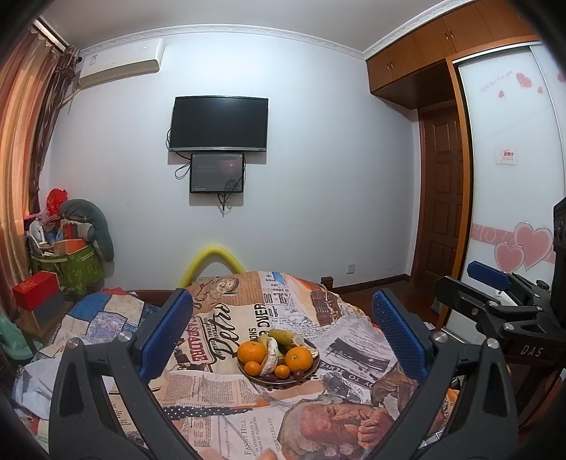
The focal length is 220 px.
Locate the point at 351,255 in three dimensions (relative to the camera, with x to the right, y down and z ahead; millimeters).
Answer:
(644, 258, 1998)

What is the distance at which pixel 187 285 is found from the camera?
1.55 metres

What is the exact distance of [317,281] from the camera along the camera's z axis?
76.02 inches

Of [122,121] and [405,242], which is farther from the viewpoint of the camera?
[405,242]

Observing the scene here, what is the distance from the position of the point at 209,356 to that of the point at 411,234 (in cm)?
241.5

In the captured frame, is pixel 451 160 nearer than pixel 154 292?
No

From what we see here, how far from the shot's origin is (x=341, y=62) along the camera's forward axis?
1638 millimetres

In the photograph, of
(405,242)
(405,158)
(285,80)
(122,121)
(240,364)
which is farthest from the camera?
(405,242)

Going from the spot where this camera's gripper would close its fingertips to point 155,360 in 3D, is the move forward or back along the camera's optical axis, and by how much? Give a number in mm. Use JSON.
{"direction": "back", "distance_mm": 65}

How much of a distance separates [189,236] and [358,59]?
2360mm

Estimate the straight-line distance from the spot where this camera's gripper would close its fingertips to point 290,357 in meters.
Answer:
0.37

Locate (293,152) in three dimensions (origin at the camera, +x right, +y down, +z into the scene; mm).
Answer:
(76, -605, 1666)

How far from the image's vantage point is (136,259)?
142.6 cm

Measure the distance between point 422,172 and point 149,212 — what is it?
262.9 centimetres

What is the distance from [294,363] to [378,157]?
201.7 centimetres

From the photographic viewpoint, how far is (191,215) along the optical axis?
1522 mm

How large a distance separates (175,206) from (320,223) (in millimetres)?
1179

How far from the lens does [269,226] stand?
5.612 ft

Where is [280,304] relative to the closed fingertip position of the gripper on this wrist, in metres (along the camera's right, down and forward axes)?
(-0.011, 0.241, 0.622)

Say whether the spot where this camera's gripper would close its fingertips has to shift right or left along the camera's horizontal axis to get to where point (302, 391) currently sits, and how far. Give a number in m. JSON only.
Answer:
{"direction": "right", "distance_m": 0.038}

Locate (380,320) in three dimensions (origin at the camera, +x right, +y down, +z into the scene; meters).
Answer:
(0.053, 0.051, 0.104)

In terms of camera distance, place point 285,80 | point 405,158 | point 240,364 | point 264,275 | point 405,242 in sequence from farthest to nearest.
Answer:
point 405,242 > point 405,158 > point 285,80 > point 264,275 > point 240,364

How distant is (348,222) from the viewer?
1.92 metres

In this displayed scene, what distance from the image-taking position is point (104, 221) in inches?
48.24

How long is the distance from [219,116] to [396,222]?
6.461 feet

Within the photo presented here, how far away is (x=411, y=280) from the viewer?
218.0 centimetres

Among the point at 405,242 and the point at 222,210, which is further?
the point at 405,242
